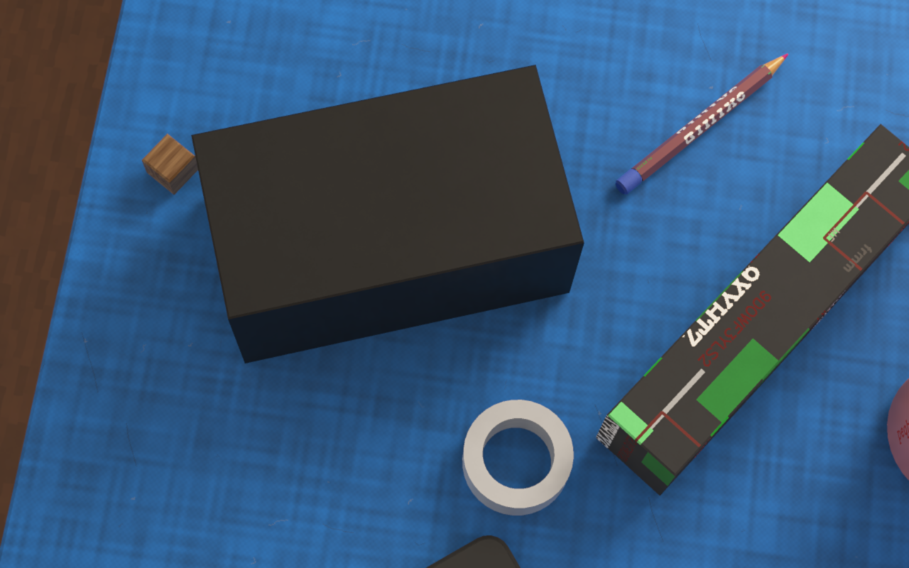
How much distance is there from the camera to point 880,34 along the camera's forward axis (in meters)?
0.82

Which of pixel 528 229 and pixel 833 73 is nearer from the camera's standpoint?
pixel 528 229

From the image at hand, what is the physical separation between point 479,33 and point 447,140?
0.378 feet

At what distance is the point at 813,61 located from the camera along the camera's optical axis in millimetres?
812

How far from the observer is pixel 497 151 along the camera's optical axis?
2.344ft

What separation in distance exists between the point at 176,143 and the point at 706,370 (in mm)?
267

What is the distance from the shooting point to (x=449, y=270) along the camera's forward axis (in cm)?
69.8

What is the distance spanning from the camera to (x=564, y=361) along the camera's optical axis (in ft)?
2.50

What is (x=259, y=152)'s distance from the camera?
0.71 metres

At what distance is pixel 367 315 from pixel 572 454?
110mm

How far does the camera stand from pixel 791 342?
71.8 centimetres

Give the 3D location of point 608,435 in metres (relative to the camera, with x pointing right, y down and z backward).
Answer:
(0.069, 0.067, -0.730)

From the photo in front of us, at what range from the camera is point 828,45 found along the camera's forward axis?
32.07 inches

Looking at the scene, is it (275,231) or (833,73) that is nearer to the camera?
(275,231)

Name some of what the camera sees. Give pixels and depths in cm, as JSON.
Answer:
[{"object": "box", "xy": [762, 314], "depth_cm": 72.2}]

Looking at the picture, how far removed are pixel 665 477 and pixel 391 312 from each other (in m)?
0.14

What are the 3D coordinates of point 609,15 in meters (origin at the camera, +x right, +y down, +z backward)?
(0.077, -0.133, -0.817)

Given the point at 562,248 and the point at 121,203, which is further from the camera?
the point at 121,203
